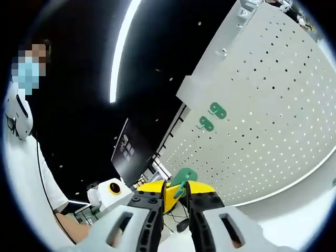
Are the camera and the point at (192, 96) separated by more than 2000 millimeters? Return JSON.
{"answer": true}
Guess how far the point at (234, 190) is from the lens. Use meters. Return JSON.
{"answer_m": 0.292}
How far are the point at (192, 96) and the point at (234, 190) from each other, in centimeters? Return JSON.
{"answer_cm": 288.1}
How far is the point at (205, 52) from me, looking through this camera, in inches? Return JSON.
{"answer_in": 90.7}
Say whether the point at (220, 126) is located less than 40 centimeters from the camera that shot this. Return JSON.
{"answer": true}
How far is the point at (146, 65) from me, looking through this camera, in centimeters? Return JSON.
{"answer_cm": 209.6}
